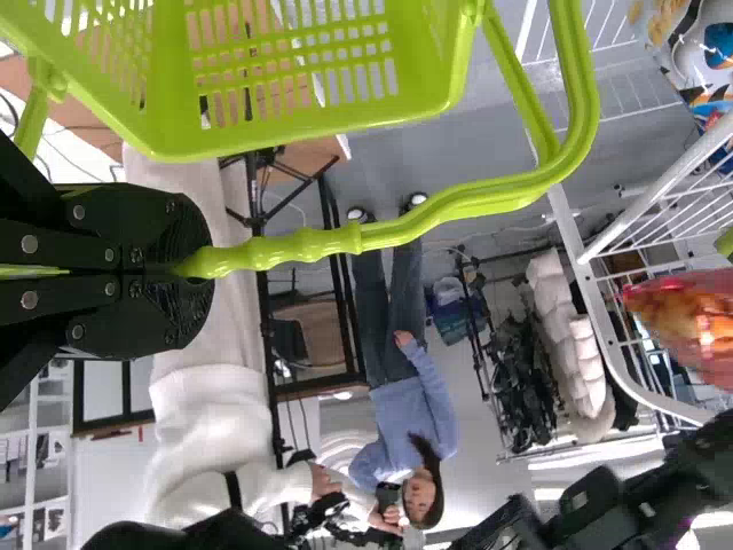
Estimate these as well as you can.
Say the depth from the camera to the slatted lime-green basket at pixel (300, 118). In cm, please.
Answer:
32.3
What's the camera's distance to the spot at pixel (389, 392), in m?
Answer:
2.141
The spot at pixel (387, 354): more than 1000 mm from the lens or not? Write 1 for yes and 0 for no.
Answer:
1
